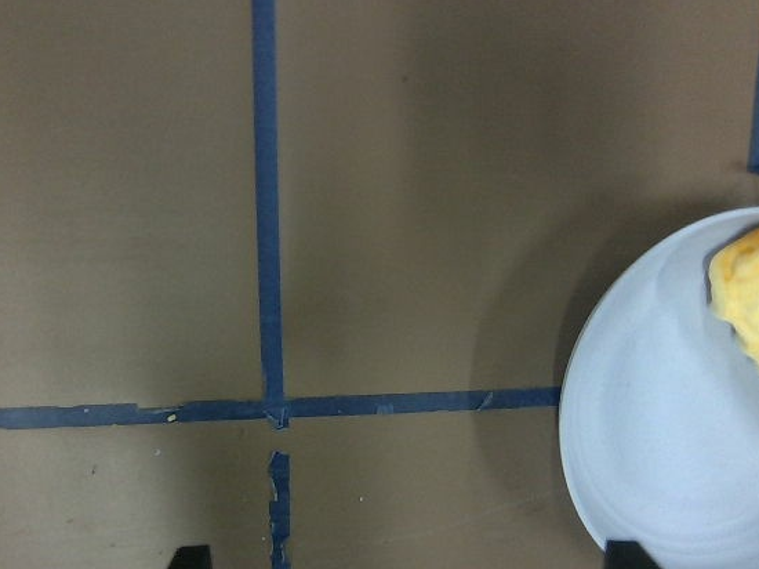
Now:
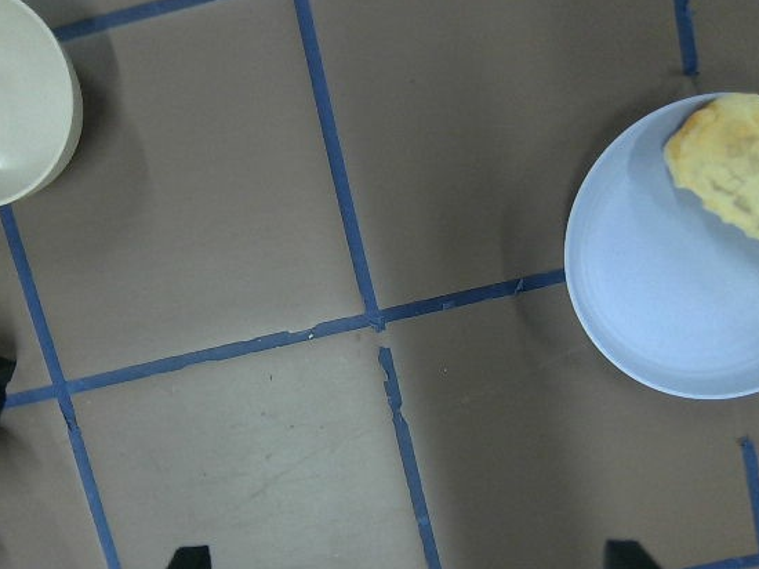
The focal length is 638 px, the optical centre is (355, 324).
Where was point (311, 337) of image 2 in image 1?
[171, 420]
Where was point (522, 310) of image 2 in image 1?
[482, 432]
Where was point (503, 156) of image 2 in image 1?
[506, 218]
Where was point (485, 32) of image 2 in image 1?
[523, 36]
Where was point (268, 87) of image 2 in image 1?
[185, 19]
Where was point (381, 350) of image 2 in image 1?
[276, 455]
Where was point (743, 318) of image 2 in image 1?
[739, 492]
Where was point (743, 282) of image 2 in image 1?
[751, 448]
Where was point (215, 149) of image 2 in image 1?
[75, 94]
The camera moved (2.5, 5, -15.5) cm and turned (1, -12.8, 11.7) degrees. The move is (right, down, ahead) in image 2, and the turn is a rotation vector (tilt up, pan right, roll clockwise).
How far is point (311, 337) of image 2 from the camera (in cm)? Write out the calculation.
Match in image 1: (171, 420)
Lens distortion: small
Corrected for the turn = (171, 420) rotated by (-1, 12.8, -11.7) degrees = (340, 448)
Disparity in y = 448 − 337 = 111 px
Pixels from centre = 448 − 324 = 124 px
Depth = (focal length × move down − pixels from centre × move ahead) / disparity = (638 × 5 − 124 × (-15.5)) / 111 = (3190 − (-1922)) / 111 = 5112 / 111 = 46.1 cm
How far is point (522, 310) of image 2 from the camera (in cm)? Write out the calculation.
Match in image 1: (482, 432)
Lens distortion: small
Corrected for the turn = (482, 432) rotated by (-1, 12.8, -11.7) degrees = (662, 407)
Disparity in x = 662 − 522 = 140 px
Pixels from centre = 662 − 355 = 307 px
Depth = (focal length × move right − pixels from centre × move ahead) / disparity = (638 × 2.5 − 307 × (-15.5)) / 140 = (1595 − (-4758.5)) / 140 = 6353.5 / 140 = 45.4 cm
